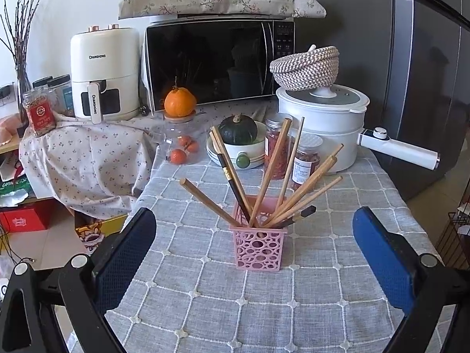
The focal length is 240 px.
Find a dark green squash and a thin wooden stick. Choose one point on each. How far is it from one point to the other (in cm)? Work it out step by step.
Dark green squash: pixel (237, 129), depth ≈ 59.9 cm
Thin wooden stick: pixel (184, 183), depth ≈ 22.1 cm
Gap across the image ≈ 7.4 cm
Depth gap = 59.9 − 22.1 = 37.8 cm
Total distance = √(gap across the image² + depth gap²) = √(7.4² + 37.8²) = 38.5 cm
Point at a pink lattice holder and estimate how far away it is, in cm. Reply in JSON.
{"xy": [256, 246], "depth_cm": 32.2}
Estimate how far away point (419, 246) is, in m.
0.35
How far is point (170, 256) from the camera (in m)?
0.36
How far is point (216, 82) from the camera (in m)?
0.69
